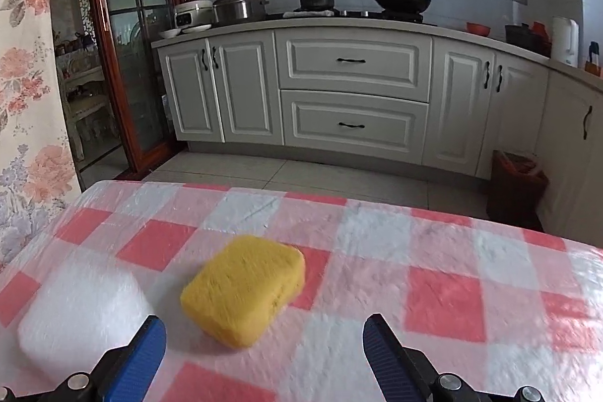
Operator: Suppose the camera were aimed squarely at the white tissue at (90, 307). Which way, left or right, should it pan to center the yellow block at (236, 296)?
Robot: Right.
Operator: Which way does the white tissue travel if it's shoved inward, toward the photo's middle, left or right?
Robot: Right.
